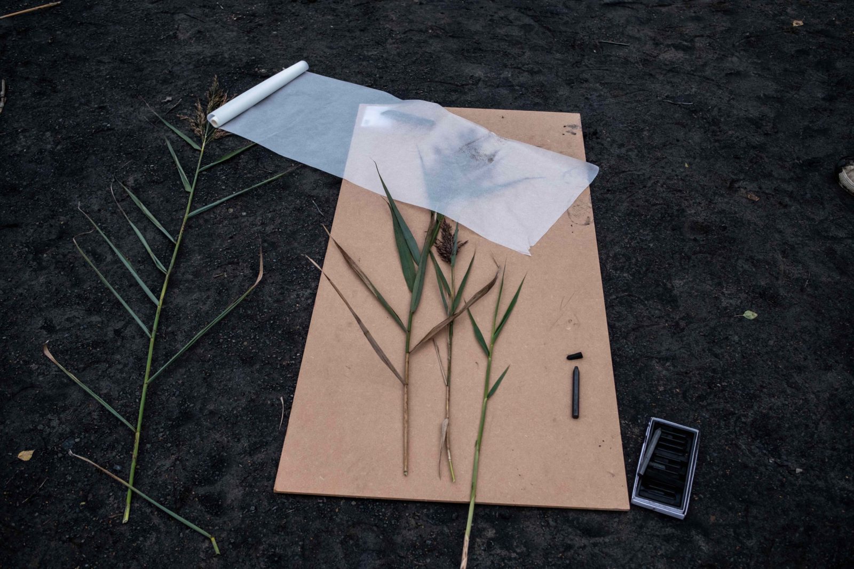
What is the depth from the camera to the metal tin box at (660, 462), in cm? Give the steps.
Opposite edges: (676, 423), (656, 511)
True size parallel to the image plane ≈ 21.2 cm
Apparent size = √((676 − 656)² + (511 − 423)²) = 90 px
Focal length ≈ 540 px
Depth = focal length × true size ÷ apparent size = 540 × 21.2 ÷ 90 = 127.2 cm
